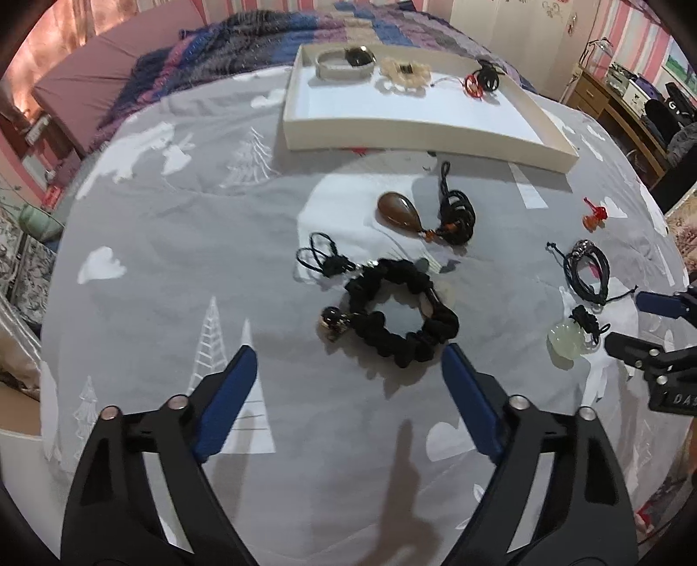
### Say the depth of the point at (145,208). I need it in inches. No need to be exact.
Depth: 7in.

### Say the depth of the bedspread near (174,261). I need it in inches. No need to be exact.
Depth: 7in.

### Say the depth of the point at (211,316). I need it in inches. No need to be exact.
Depth: 6in.

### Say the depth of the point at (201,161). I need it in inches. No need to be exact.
Depth: 8in.

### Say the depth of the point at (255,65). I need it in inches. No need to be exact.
Depth: 30in.

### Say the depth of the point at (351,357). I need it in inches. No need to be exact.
Depth: 6in.

